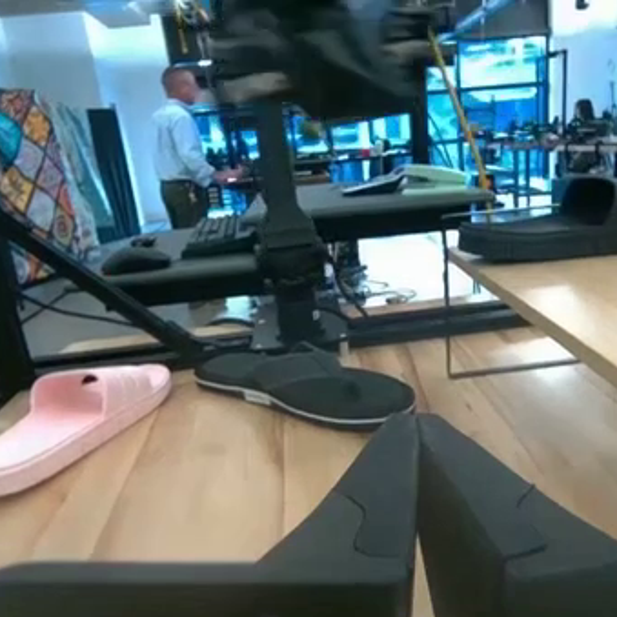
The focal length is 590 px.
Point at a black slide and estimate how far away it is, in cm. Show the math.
Position in the image: (346, 399)
Edge pixels: (296, 416), (316, 352)
Size in the image = √((316 - 296)² + (416 - 352)²) = 67 px
True size ≈ 7.0 cm
Distance from the camera = focal length · true size / size in the image = 590 · 7.0 / 67 = 61.6 cm
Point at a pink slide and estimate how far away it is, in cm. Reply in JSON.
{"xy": [88, 403], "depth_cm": 59.2}
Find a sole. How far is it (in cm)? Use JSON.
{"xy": [253, 397], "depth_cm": 63.5}
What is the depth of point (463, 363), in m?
0.694
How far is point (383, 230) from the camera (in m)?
1.045
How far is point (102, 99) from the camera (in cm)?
426.4
